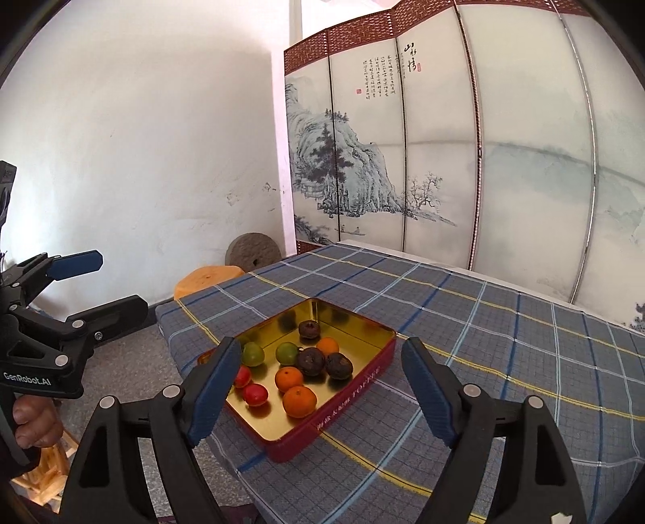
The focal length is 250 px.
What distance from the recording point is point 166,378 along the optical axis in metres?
1.026

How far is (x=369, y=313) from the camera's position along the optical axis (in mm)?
470

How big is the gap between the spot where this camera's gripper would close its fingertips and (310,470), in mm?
180

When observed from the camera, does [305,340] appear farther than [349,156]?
No

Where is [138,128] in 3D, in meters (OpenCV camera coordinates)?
(-1.161, -0.921, 1.047)

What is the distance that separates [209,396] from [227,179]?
1804 millimetres

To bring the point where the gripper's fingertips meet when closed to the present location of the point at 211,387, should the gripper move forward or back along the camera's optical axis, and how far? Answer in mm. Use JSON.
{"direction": "back", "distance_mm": 53}

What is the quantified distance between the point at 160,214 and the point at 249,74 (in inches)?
49.22

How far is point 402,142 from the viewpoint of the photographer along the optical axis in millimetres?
1126

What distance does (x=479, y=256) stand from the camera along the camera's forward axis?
0.858 metres

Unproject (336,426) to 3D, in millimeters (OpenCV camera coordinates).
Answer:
(18, 178, 249)

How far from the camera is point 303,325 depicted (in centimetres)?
40.6

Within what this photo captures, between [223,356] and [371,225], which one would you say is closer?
[223,356]

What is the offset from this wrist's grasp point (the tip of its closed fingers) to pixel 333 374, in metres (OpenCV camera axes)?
(0.015, 0.096, 0.177)

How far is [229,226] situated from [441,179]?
1.436 m

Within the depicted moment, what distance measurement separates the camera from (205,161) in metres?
1.446

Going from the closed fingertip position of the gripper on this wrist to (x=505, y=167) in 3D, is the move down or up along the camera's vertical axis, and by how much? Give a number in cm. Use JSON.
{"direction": "up", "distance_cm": 42.5}

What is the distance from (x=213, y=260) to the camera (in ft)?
5.584

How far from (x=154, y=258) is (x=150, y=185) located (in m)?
0.488

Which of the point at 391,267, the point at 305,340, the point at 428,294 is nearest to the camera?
the point at 305,340

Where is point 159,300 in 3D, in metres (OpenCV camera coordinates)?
(-1.141, 0.192, 1.480)

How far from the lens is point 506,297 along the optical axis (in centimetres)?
47.0

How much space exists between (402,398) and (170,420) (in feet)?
0.964

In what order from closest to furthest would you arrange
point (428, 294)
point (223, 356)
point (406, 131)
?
point (223, 356), point (428, 294), point (406, 131)

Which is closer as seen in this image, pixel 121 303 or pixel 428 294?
pixel 121 303

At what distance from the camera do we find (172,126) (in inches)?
47.29

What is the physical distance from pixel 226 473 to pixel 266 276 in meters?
0.729
